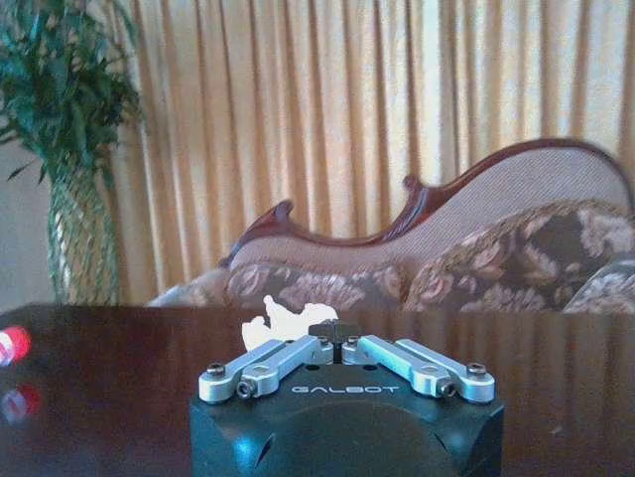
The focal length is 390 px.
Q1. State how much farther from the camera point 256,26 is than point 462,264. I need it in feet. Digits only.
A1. 2.7

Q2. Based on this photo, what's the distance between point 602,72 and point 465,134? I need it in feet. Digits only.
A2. 2.2

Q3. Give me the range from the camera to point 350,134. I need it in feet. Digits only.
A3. 7.0

